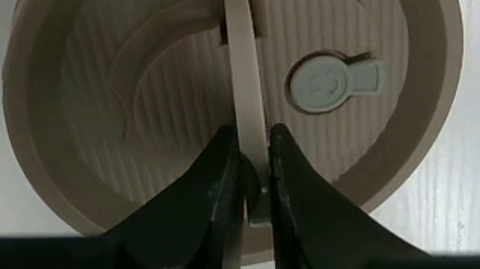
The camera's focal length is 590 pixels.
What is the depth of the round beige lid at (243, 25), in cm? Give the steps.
Real size ≈ 10.7 cm
Opposite edges: (10, 45), (458, 8)
Size in pixels = sqrt((458 - 10)^2 + (45 - 8)^2) = 450 px
Distance = focal length * real size / size in pixels = 590 * 10.7 / 450 = 14.0 cm
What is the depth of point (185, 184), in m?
0.104
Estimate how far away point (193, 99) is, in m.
0.144
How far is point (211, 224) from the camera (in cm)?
8.5
